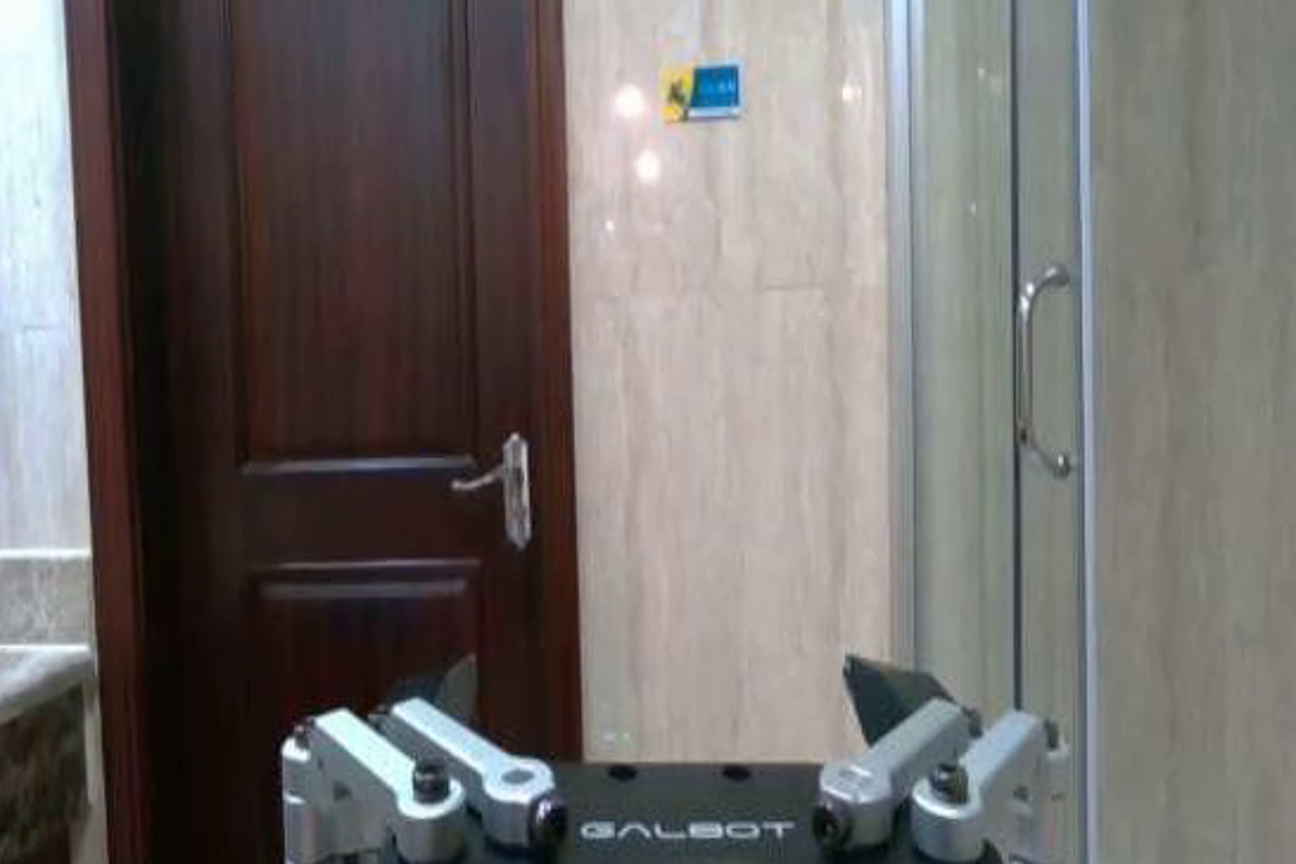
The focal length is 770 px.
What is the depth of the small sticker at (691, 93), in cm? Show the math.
Physical size ≈ 13.2 cm
Edges: (662, 95), (742, 91)
Size in the image = √((742 − 662)² + (95 − 91)²) = 80 px
Depth = focal length × physical size / size in the image = 770 × 13.2 / 80 = 127.0 cm
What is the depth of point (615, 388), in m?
1.292
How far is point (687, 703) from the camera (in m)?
1.309
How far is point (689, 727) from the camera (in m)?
1.312
